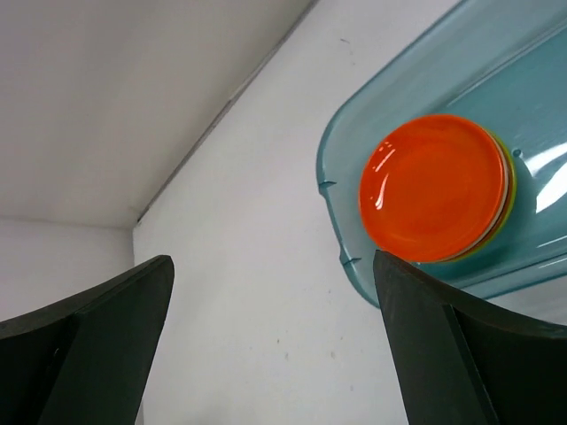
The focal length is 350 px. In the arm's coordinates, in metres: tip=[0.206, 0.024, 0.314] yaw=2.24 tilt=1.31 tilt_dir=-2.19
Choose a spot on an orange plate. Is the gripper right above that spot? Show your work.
Orange plate: at (431, 194)
Going straight down, the gripper lands at: (496, 296)
Offset right in the image ≈ -0.030 m
Offset up in the image ≈ 0.104 m
Image right, in the arm's axes = (cos(yaw), sin(yaw)) = (cos(2.24), sin(2.24)) = (-0.620, 0.784)
Image up, in the arm's axes = (-sin(yaw), cos(yaw)) = (-0.784, -0.620)
Move = offset right * image right + offset up * image up = -0.030 * (-0.620, 0.784) + 0.104 * (-0.784, -0.620) = (-0.063, -0.088) m
Goal = tip + move = (0.206, 0.024) + (-0.063, -0.088) = (0.143, -0.064) m
Distance to move = sqrt((-0.063)^2 + (-0.088)^2) = 0.108 m
Lined up (within 0.02 m)? 0.108 >= 0.02, so no
